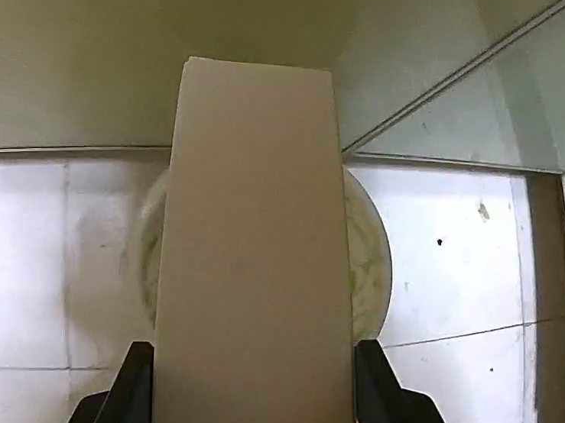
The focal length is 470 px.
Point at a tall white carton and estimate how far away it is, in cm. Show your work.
Location: (257, 324)
Edges: (156, 330), (350, 330)
Size in pixels = 350 - 156 = 194 px
Physical size: about 5.1 cm
Distance from the camera = focal length * physical size / size in pixels = 470 * 5.1 / 194 = 12.4 cm
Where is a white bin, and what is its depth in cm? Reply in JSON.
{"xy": [373, 262], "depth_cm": 33.6}
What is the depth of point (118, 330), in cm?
45.2
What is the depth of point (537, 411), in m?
0.586
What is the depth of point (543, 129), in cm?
38.1
